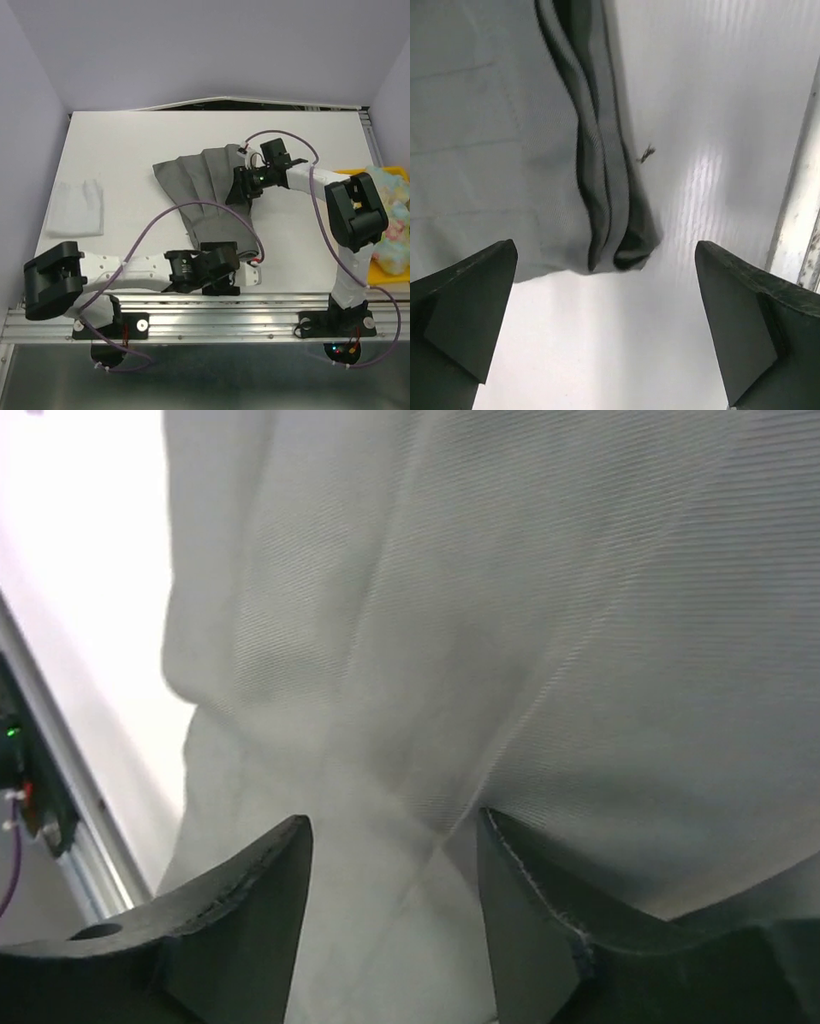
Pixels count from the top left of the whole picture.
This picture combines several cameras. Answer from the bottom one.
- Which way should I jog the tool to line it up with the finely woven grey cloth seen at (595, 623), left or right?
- Right
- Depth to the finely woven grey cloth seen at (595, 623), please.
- About 123 millimeters
